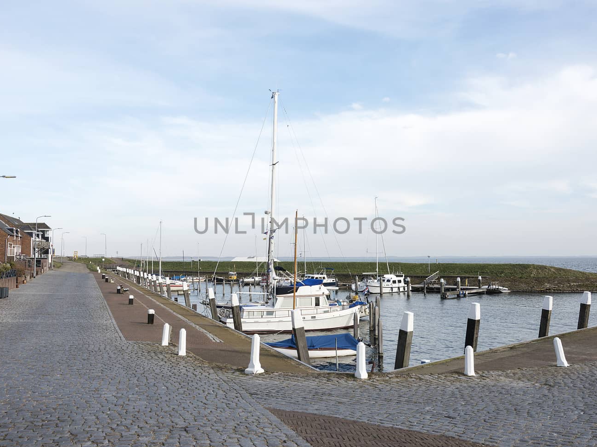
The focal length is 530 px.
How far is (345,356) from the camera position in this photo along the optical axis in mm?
26094

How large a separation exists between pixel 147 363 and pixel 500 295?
65019mm

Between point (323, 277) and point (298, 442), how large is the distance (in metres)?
58.4

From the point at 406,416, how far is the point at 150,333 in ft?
47.8

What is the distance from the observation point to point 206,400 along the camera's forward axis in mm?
10787

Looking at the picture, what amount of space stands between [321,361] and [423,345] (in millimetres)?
9186

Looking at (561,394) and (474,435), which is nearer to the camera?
(474,435)

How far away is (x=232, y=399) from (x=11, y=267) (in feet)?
190

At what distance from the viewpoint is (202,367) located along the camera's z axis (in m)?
14.9

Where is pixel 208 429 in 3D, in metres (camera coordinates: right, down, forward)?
(-1.44, 3.30, 8.55)

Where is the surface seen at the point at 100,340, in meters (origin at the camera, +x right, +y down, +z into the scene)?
(-7.22, 4.27, 19.48)

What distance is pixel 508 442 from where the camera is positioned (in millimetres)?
8408

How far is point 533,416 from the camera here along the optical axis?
33.1 feet

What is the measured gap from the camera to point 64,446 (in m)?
7.59

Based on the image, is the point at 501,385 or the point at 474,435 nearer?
the point at 474,435

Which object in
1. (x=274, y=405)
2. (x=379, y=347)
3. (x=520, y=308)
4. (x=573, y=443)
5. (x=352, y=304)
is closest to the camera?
(x=573, y=443)

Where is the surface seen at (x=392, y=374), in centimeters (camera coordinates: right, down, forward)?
(258, 415, 1463)

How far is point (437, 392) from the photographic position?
1219cm

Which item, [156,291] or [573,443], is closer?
[573,443]

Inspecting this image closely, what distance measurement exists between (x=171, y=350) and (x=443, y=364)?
880 centimetres

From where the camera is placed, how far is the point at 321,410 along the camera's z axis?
10257 mm

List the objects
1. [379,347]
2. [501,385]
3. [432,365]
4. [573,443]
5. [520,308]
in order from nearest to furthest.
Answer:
[573,443]
[501,385]
[432,365]
[379,347]
[520,308]

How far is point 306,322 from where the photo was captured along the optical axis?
112 ft
